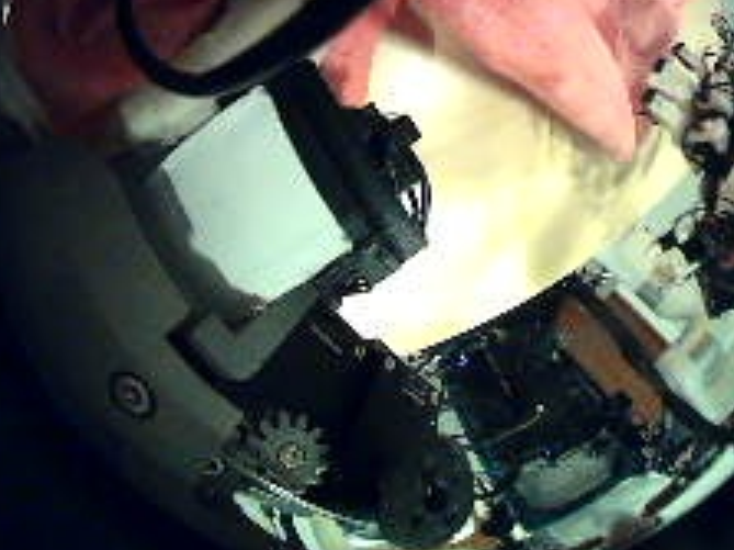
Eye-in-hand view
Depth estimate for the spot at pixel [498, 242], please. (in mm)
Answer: It's 203 mm away.
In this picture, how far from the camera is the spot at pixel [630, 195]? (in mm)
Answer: Approximately 210 mm.
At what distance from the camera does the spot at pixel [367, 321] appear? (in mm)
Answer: The camera is 255 mm from the spot at pixel [367, 321].
